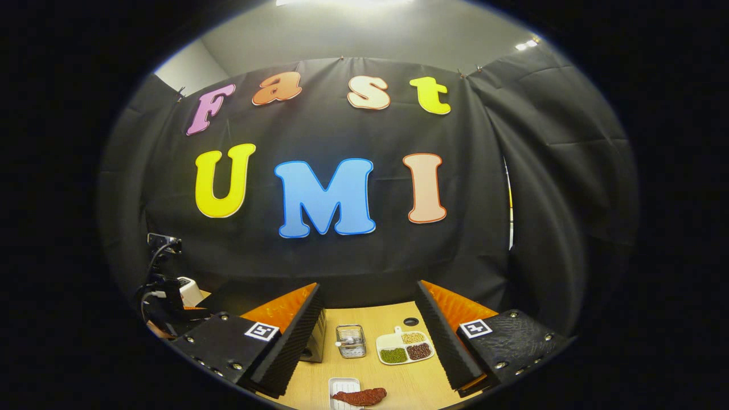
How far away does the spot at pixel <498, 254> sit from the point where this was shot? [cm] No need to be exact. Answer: 63
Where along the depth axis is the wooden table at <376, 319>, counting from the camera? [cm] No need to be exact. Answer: 53
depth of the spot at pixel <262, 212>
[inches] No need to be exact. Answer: 23
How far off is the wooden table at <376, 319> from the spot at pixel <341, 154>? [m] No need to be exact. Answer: 0.67
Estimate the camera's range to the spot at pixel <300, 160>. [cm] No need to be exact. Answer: 59
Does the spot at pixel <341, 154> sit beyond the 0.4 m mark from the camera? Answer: Yes
